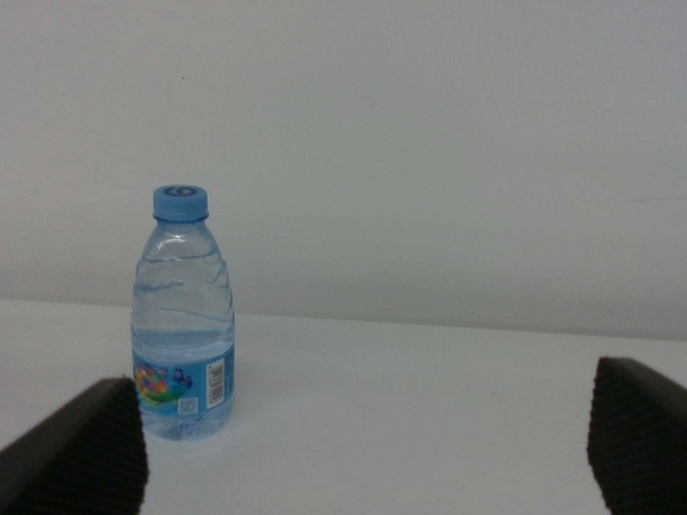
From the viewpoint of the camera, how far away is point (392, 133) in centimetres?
62.1

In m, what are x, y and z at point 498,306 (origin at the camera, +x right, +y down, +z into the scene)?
(0.165, 0.052, 0.688)

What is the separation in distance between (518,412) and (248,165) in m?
0.34

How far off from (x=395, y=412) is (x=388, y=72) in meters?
0.31

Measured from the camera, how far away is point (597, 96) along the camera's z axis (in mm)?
608

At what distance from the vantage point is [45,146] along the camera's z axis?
2.036 feet

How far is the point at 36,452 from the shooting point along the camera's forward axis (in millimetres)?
93

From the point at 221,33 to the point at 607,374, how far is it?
53.9 cm

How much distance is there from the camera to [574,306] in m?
0.69

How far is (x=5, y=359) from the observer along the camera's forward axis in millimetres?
496

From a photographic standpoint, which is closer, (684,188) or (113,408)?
(113,408)

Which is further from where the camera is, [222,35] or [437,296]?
[437,296]

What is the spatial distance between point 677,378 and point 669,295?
136mm

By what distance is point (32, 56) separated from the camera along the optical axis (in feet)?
1.94

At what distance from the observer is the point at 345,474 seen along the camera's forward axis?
1.369 ft

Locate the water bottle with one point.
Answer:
[185,322]

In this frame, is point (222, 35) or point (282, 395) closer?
point (282, 395)

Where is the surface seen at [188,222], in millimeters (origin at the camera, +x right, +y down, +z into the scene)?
(-100, -23, 414)
